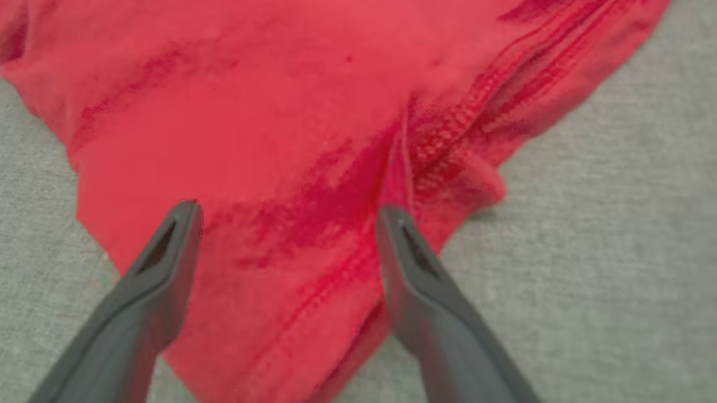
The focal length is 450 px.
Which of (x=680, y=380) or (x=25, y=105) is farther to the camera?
(x=25, y=105)

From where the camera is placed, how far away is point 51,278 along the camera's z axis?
12.9 centimetres

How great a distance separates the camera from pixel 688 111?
14.1 cm

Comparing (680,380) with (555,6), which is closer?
(680,380)

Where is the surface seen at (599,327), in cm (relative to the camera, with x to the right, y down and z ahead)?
(5.3, 2.8, 10.6)

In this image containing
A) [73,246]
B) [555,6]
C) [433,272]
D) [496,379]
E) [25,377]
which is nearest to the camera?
[496,379]

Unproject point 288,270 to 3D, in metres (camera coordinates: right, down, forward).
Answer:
(-0.019, 0.019, 0.121)

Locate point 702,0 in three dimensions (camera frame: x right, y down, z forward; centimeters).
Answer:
(12.6, -7.4, 17.6)

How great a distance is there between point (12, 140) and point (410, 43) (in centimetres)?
16.9

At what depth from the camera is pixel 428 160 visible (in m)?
0.129

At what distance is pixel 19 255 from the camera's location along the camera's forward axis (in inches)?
5.33

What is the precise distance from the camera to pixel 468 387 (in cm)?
7.0

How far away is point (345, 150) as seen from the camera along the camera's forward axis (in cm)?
12.6

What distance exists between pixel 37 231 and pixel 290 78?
102 millimetres

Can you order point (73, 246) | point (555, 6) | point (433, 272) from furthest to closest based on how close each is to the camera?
point (555, 6) → point (73, 246) → point (433, 272)

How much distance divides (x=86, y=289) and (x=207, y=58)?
8.6cm

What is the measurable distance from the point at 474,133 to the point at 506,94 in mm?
17

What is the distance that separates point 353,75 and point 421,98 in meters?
0.022

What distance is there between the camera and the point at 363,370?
10.6cm

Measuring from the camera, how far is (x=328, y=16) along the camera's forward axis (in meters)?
0.142

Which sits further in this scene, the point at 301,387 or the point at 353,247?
the point at 353,247

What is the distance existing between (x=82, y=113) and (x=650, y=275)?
184mm

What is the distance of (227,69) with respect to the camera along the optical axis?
0.148 metres
